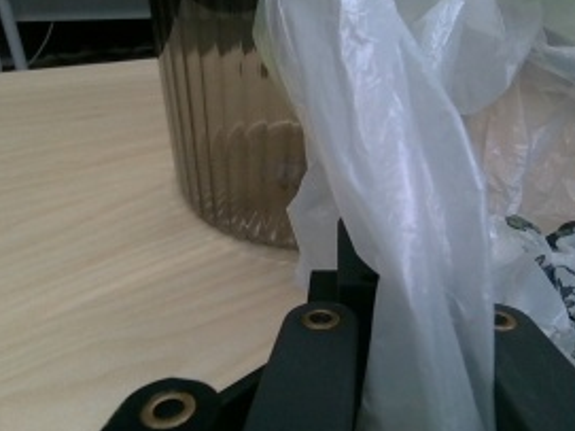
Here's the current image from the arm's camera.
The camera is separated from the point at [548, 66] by 21.5 cm.
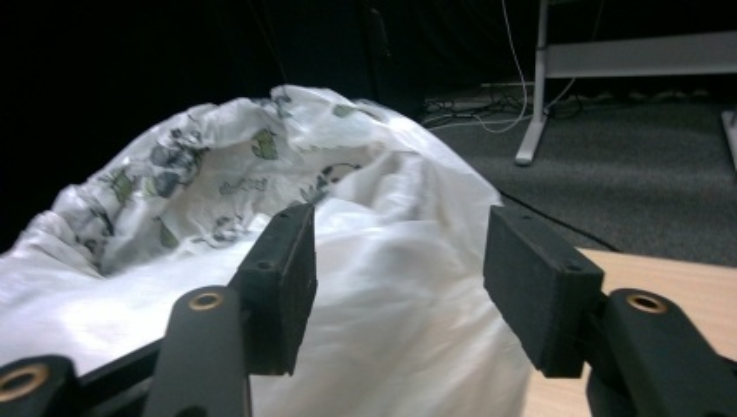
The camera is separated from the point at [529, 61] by 186.9 cm.
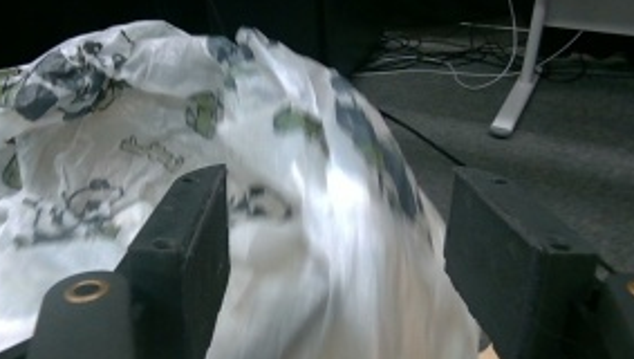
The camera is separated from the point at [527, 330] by 7.8 cm.
